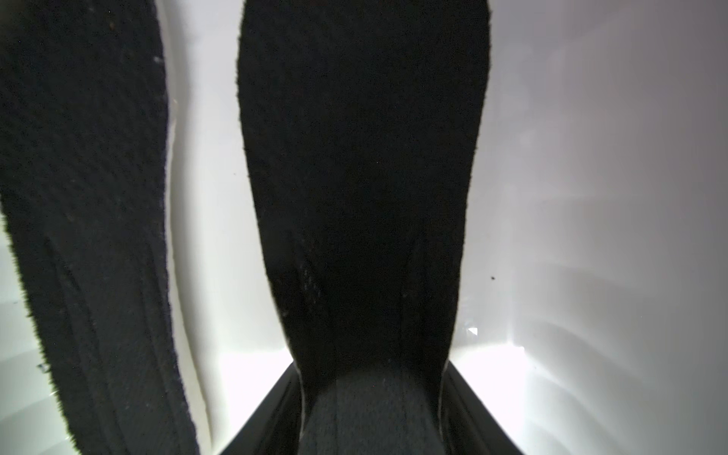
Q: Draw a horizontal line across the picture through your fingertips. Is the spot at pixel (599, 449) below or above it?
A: below
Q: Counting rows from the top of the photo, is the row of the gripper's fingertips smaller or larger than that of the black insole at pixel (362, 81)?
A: larger
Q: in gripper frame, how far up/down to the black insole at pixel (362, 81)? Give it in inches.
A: up by 3.6 in
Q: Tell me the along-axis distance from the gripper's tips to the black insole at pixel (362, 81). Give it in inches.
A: about 1.0 in
